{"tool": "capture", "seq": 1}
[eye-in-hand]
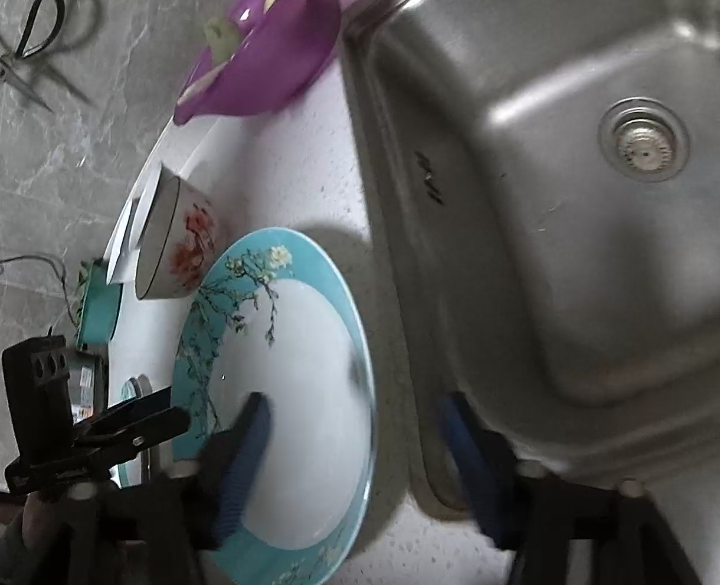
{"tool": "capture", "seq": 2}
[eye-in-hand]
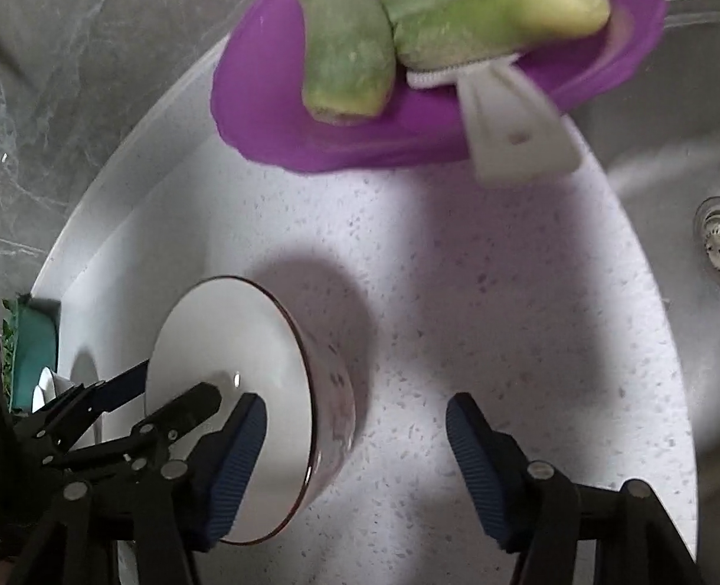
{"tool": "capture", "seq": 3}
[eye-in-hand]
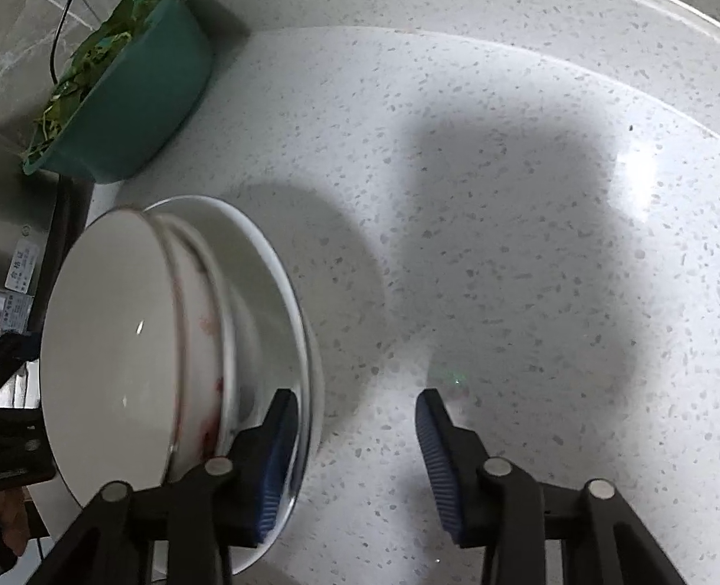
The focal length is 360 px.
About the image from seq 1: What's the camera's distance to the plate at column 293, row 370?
203 millimetres

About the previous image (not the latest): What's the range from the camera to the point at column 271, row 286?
220 millimetres

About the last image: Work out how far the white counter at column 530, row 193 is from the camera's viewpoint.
132 millimetres

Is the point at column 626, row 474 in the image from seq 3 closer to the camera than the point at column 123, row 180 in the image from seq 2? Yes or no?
yes

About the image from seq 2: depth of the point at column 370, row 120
174 millimetres

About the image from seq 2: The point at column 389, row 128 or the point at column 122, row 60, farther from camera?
the point at column 122, row 60

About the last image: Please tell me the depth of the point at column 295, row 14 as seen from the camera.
193 millimetres

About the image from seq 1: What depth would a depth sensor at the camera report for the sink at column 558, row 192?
331 millimetres

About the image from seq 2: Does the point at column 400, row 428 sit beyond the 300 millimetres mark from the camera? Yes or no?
no

